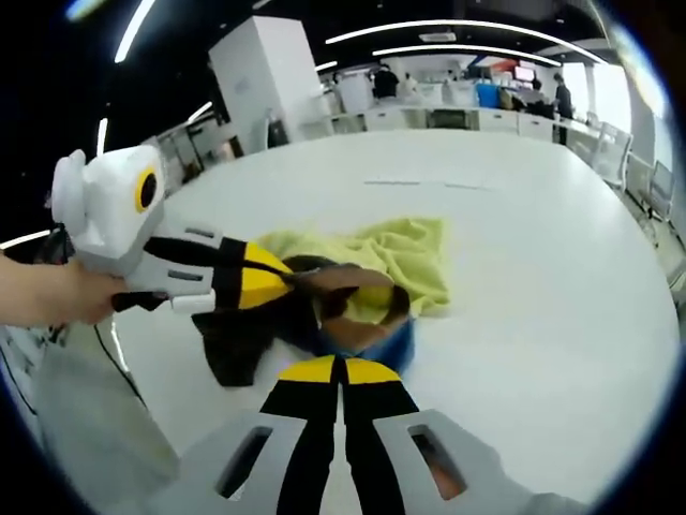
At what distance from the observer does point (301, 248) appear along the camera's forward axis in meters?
0.236

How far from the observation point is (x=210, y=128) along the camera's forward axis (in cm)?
586.8

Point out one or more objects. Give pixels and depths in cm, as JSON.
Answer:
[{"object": "dark garment", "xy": [348, 296], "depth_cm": 16.1}, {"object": "yellow-green garment", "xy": [401, 252], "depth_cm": 24.4}]

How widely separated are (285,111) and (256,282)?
2.960 meters

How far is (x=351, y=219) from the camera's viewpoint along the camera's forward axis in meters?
0.377

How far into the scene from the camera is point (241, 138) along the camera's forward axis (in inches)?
114.93

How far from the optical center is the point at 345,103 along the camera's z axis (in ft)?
6.830

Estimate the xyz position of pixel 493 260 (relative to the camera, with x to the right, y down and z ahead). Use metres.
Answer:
(0.190, 0.003, 0.233)

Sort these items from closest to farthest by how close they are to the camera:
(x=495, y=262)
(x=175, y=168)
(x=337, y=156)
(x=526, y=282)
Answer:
(x=526, y=282) < (x=495, y=262) < (x=337, y=156) < (x=175, y=168)

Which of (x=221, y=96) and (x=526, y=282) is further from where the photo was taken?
(x=221, y=96)

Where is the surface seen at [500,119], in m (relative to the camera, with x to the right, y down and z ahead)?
(1.483, -1.267, 1.401)

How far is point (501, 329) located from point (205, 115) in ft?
27.790

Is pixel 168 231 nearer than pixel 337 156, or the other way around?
pixel 168 231

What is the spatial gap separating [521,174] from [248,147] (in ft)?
11.497

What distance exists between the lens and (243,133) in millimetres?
2833

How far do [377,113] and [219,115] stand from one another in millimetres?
2570

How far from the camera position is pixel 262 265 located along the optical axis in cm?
17.0

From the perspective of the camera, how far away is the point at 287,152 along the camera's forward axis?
1007mm
